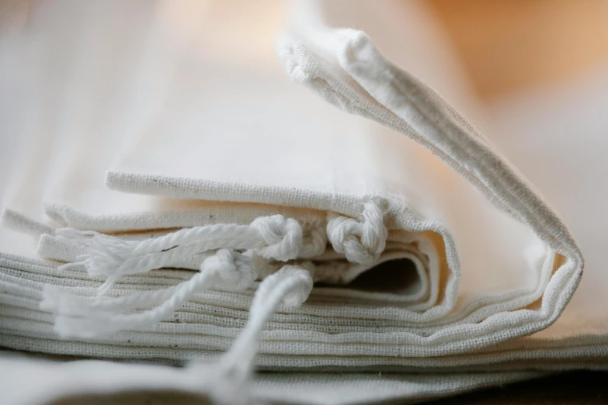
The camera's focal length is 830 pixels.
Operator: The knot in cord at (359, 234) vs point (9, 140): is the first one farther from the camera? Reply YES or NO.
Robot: NO
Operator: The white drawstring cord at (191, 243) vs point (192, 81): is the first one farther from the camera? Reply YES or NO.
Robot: NO
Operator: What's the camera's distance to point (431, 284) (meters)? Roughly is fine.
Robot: 0.14 meters
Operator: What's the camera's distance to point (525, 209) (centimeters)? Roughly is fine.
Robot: 13 centimeters
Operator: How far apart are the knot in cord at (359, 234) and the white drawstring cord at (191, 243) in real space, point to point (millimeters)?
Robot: 27 millimeters
